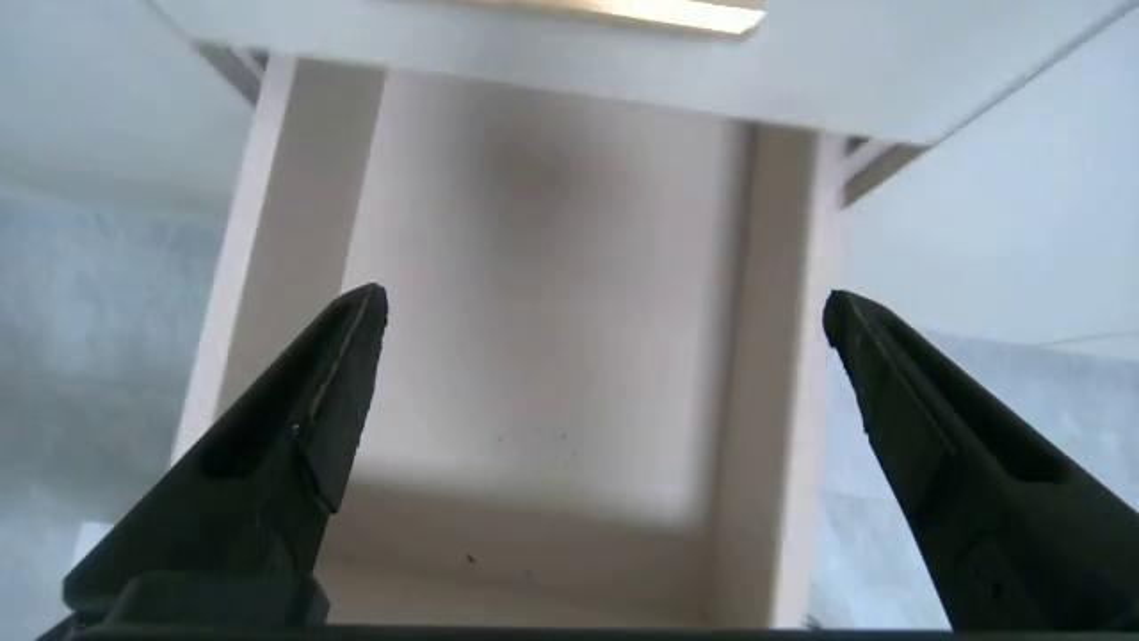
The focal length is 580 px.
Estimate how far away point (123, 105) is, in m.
0.407
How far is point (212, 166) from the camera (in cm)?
51.5
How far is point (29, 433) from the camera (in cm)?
85.9
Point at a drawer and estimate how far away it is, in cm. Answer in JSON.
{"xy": [595, 237], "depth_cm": 48.4}
